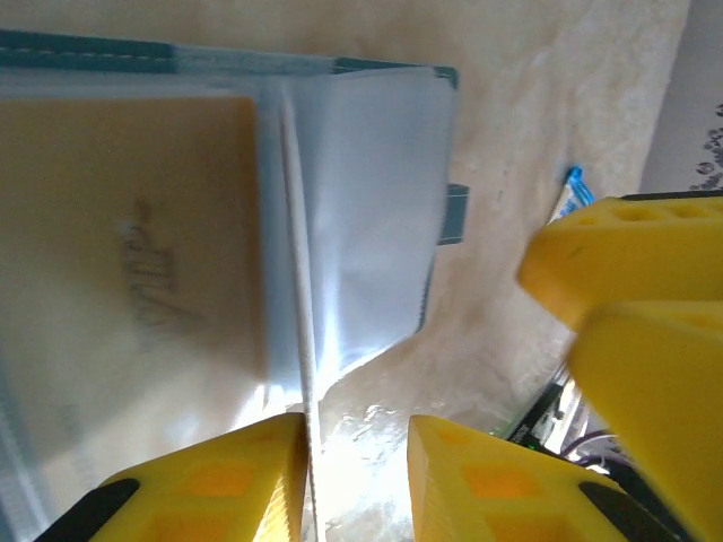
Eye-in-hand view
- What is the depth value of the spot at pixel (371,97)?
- Depth: 10.7 cm.
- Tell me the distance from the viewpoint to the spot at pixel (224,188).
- The spot at pixel (224,188) sits about 9.7 cm away.
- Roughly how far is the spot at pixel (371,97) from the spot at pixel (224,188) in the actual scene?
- My estimate is 4.2 cm.
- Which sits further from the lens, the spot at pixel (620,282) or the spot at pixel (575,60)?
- My answer is the spot at pixel (575,60).
